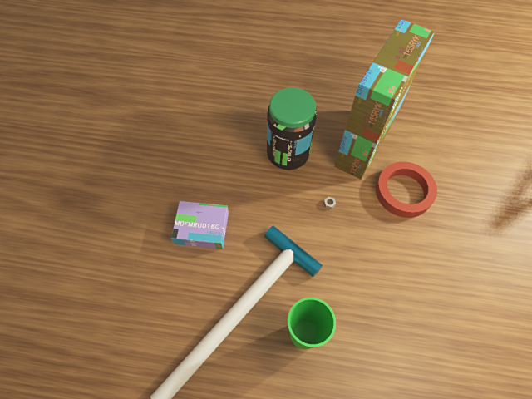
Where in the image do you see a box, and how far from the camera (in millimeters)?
(200,224), 699 millimeters

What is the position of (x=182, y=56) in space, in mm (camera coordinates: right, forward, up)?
(-193, 925, 331)

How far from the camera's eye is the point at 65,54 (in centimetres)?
92.6

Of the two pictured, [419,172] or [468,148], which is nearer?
[419,172]

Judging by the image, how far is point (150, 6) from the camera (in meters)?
1.004

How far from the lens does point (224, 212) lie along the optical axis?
71.0cm

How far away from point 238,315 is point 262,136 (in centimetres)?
36.7

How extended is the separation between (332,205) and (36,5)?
89.6 cm

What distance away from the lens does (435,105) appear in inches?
33.94

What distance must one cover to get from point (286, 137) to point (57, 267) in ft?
1.489

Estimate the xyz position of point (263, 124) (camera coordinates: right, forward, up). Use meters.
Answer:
(-0.006, 0.837, 0.157)

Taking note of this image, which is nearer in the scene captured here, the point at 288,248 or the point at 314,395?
the point at 314,395

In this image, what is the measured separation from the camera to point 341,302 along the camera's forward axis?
0.668 metres

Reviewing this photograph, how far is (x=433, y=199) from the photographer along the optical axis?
2.398 ft

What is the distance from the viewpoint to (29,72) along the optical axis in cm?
89.9

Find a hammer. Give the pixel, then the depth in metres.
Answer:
(239, 309), 0.636 metres

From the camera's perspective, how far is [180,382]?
59.0 cm

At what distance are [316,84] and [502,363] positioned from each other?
630mm

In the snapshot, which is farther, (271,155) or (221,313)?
(271,155)
